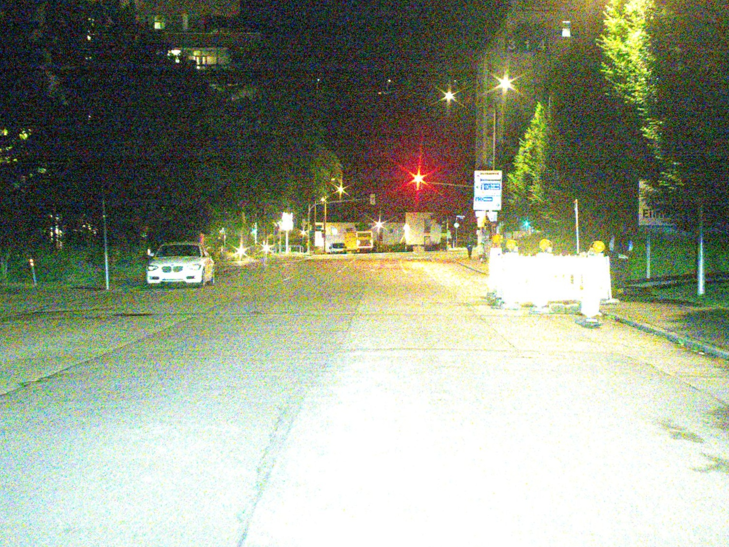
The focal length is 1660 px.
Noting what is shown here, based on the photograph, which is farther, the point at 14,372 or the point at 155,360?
the point at 155,360

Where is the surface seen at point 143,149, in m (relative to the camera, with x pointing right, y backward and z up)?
(-7.61, -57.26, 4.23)

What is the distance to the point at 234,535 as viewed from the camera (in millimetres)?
8330

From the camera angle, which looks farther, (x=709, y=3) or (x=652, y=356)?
(x=709, y=3)

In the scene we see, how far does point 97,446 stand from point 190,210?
6708 cm

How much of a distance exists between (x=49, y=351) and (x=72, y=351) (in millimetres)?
291

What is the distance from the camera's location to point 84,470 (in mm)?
10485

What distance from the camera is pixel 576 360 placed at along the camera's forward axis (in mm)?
19874

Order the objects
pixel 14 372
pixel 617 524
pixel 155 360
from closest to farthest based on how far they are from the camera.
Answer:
1. pixel 617 524
2. pixel 14 372
3. pixel 155 360

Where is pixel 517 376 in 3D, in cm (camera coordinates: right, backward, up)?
(163, -1775, -109)

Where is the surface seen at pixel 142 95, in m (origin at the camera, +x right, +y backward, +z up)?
(-7.48, -55.94, 5.93)

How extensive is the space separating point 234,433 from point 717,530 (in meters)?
4.61

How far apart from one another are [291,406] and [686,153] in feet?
64.8

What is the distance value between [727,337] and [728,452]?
12068 millimetres

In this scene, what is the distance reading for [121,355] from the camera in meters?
20.5

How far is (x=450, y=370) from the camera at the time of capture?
60.5 feet

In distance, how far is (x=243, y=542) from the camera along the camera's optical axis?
8.16 m

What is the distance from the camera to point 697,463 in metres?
11.2

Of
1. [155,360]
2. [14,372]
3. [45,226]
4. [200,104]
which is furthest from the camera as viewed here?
[200,104]

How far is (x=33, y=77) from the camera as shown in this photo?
5496cm

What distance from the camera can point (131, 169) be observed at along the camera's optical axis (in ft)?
187

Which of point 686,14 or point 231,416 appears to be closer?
point 231,416

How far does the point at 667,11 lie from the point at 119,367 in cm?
1742
